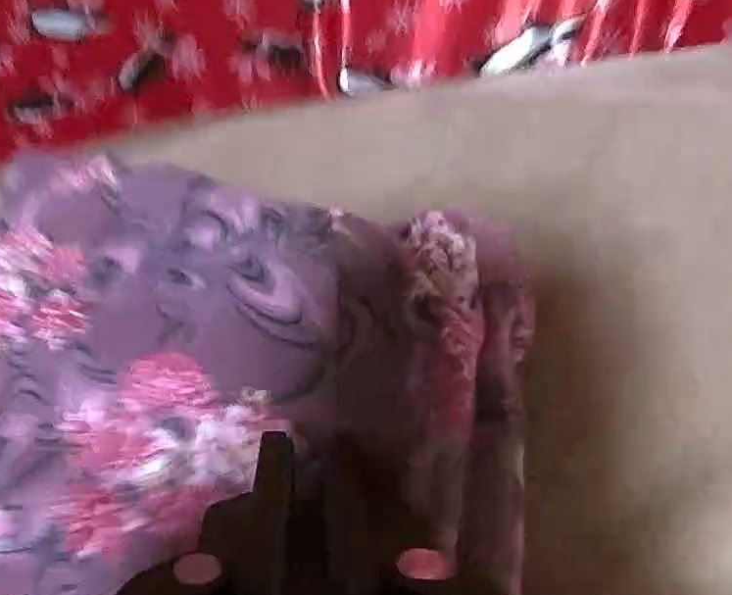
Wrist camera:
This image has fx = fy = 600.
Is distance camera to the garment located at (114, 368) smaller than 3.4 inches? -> no
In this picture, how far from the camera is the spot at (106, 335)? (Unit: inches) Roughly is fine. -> Maybe 6 inches.
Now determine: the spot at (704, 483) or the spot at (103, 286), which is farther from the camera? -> The spot at (103, 286) is further away.
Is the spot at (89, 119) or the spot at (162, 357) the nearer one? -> Pretty sure it's the spot at (162, 357).
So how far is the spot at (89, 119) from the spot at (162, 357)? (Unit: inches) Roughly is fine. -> Around 10 inches.
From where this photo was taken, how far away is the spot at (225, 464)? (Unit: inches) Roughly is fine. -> About 5 inches from the camera.
